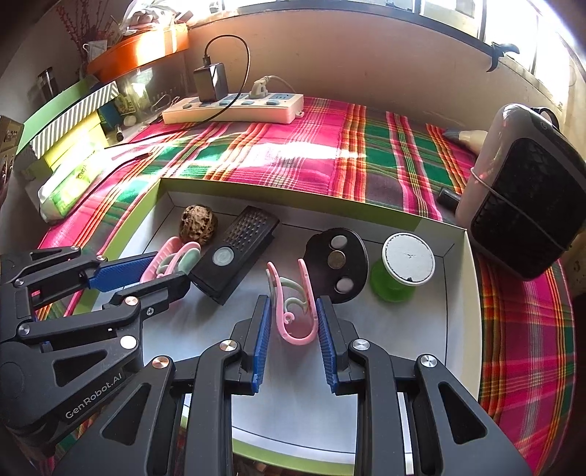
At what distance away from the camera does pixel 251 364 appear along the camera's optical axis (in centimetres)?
7.3

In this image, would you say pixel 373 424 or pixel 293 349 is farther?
pixel 293 349

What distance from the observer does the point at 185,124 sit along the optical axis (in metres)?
0.318

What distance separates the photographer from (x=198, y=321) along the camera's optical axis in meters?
0.129

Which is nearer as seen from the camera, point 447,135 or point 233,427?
point 233,427

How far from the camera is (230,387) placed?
0.065 meters

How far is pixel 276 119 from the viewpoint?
0.281 metres

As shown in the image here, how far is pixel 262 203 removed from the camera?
0.156 meters

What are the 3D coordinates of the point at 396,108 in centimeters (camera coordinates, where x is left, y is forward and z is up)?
(-21.4, 36.2, 28.0)

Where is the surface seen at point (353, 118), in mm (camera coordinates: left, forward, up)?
(-97, 301, 198)

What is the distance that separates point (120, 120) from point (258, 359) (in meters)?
0.626

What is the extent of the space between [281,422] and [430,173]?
0.276m

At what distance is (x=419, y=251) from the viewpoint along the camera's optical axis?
0.380 ft

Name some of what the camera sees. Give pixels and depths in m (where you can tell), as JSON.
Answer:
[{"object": "black remote", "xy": [234, 253], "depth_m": 0.131}, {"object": "walnut", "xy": [198, 222], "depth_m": 0.145}, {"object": "small heater", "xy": [524, 205]}, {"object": "power strip", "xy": [234, 106], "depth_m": 0.284}]

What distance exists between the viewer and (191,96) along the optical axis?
0.444 m

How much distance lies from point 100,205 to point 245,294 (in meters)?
0.236

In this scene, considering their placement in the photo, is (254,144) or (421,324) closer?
(421,324)
